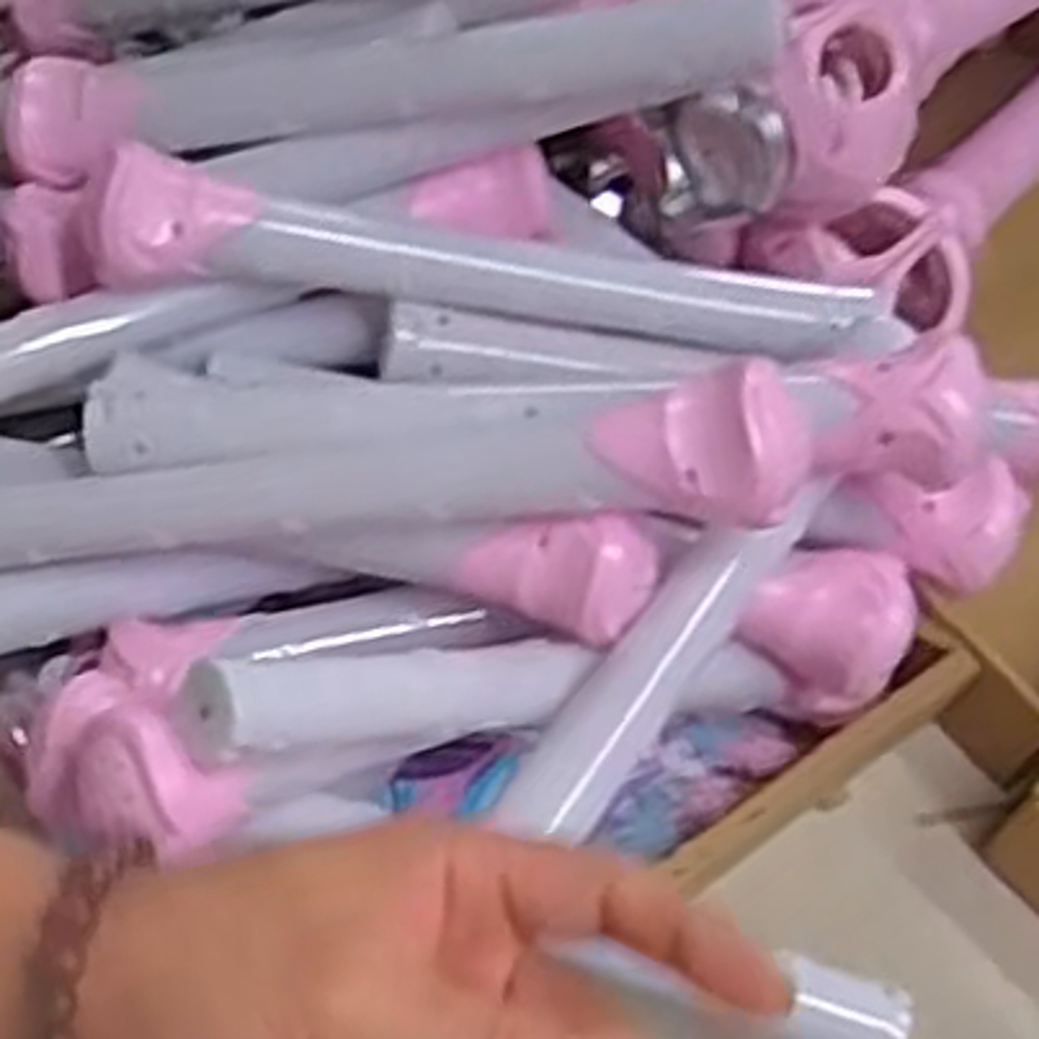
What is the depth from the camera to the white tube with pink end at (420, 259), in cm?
61.4
